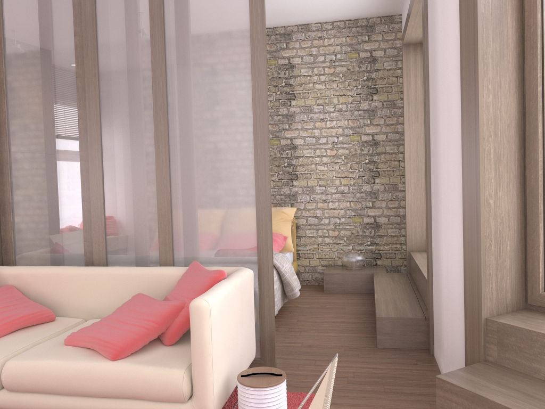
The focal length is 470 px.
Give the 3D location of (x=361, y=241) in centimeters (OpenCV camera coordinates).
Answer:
(109, 45, 580)

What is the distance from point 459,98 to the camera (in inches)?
108

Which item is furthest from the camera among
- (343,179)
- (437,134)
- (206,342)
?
(343,179)

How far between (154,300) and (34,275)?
1.07m

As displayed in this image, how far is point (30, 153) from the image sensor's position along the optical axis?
11.7 feet

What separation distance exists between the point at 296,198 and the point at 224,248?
2.84 metres

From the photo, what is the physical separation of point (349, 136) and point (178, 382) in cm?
421

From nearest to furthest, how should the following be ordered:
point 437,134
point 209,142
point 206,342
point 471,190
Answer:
point 206,342, point 471,190, point 437,134, point 209,142

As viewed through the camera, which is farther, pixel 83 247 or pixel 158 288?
pixel 83 247

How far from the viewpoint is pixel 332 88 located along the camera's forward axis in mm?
5786

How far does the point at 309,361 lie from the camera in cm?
336

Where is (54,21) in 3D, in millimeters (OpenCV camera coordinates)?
(-1605, -1343, 3468)

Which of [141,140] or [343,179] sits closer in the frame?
[141,140]

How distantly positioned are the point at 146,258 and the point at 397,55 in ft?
12.9

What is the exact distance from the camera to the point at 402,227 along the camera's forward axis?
5.69 m

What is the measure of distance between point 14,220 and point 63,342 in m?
1.45

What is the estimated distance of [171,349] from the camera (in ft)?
7.97

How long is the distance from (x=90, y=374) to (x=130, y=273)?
0.90 m

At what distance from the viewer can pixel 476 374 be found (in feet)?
8.09

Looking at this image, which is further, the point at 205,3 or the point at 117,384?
the point at 205,3

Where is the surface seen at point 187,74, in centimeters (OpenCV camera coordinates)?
(-57, -87, 318)

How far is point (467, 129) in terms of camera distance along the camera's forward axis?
266 cm

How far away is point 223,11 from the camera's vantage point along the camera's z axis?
3.12m
